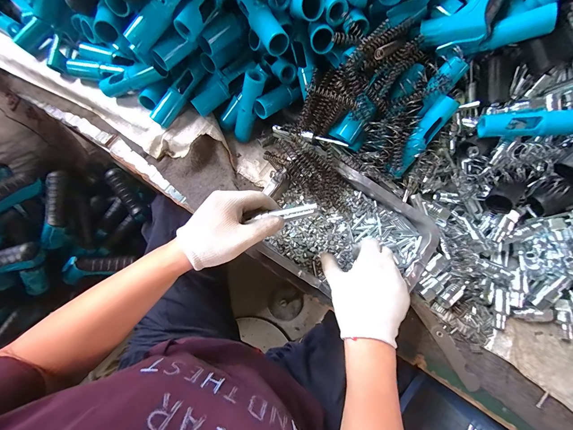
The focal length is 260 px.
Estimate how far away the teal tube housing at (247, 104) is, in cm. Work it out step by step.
Opposite edges: (259, 65), (238, 141)
True span ≈ 12.4 cm
Apparent span = √((259 − 238)² + (141 − 65)²) = 79 px
Distance = focal length × true span / apparent span = 260 × 12.4 / 79 = 40.8 cm
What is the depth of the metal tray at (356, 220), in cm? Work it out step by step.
Opposite edges: (264, 153), (430, 256)
True span ≈ 29.6 cm
Apparent span = √((430 − 264)² + (256 − 153)²) = 195 px
Distance = focal length × true span / apparent span = 260 × 29.6 / 195 = 39.5 cm
